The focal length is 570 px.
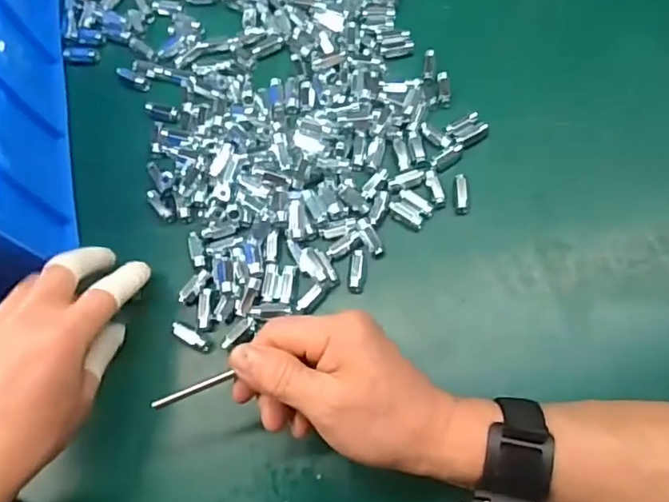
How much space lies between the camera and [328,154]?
43.3 cm

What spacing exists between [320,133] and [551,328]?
0.707 ft

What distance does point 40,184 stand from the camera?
43.3cm

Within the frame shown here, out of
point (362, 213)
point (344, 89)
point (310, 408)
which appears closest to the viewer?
point (310, 408)

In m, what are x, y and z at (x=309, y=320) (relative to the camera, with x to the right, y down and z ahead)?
(-0.013, 0.039, 0.325)

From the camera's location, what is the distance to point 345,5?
0.49 meters

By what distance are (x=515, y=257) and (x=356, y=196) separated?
0.408 feet

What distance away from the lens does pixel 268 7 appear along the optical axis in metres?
0.50

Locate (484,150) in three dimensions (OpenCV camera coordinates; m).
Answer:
(0.117, -0.078, 0.441)

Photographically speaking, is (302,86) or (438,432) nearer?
(438,432)

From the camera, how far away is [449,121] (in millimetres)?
442

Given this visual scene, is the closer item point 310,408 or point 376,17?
point 310,408

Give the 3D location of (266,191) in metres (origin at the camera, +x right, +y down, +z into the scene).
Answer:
(-0.049, -0.043, 0.425)

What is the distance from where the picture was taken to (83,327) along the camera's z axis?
1.131 feet

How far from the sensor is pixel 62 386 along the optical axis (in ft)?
1.10

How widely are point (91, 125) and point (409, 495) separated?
0.37 m

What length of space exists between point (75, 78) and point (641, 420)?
1.613 ft

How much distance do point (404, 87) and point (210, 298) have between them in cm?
22.1

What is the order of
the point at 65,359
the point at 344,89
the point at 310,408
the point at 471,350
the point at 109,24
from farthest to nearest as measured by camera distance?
the point at 109,24 → the point at 344,89 → the point at 471,350 → the point at 65,359 → the point at 310,408

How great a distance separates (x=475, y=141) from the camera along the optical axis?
0.43m

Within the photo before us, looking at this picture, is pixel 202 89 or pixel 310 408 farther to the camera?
pixel 202 89

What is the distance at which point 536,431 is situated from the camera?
0.30 m

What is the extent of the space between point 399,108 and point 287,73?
10.1cm
